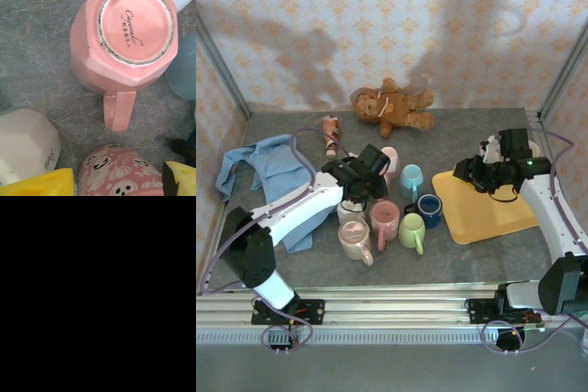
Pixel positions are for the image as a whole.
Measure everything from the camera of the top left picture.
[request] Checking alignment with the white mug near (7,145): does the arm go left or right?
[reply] left
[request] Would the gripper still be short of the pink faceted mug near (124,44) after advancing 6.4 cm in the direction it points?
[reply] no
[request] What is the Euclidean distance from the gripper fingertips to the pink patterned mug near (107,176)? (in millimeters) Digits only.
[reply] 58
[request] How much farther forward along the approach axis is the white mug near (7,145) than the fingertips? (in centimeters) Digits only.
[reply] 1.8
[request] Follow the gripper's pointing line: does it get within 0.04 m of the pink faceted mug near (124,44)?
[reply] no
